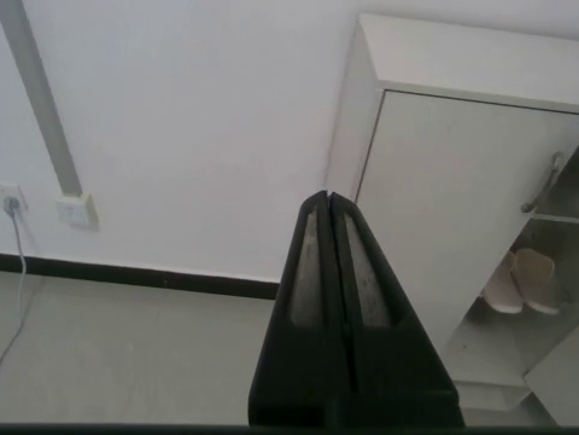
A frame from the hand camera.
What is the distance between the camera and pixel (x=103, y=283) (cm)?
About 107.1 centimeters
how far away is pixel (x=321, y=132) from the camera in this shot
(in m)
About 0.755 meters
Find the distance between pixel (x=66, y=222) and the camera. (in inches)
About 37.2 inches
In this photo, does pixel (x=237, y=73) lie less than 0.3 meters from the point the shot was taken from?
No
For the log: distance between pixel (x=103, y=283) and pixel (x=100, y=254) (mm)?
About 102 millimeters
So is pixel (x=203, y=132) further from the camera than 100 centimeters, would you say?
No
